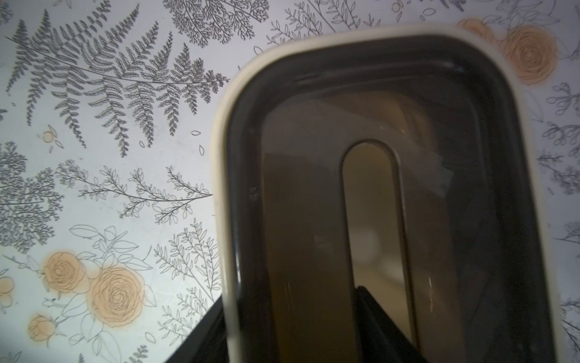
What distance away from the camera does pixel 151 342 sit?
0.141 m

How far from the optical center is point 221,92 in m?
0.145

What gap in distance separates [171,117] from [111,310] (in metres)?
0.133

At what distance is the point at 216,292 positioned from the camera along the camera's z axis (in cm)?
14.2

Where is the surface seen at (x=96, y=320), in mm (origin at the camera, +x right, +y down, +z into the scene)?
(-138, 90, 142)

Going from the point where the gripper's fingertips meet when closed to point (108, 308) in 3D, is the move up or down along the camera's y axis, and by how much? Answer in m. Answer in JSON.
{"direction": "down", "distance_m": 0.031}

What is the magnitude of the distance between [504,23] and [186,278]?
0.282m

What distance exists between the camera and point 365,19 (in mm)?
146

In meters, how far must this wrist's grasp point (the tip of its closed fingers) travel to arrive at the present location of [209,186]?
0.091

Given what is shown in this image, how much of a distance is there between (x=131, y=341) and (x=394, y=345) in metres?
0.174

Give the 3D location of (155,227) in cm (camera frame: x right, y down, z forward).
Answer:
(-9.7, 2.9, 14.3)

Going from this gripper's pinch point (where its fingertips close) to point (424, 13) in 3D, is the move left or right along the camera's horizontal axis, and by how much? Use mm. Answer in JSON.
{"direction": "right", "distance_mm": 94}

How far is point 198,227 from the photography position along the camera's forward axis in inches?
5.63

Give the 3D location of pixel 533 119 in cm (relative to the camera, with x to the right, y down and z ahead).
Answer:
(16.8, -4.2, 14.2)

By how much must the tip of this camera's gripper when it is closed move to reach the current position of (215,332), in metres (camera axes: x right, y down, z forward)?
(-0.028, -0.001, -0.023)

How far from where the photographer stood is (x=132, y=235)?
0.470ft

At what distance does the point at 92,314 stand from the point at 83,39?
183 millimetres

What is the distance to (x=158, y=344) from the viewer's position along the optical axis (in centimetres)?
14.1

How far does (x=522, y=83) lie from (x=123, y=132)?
0.940ft

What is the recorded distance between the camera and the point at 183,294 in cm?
14.2

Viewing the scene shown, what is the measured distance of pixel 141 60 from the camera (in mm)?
146

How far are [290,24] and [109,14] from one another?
5.21 inches
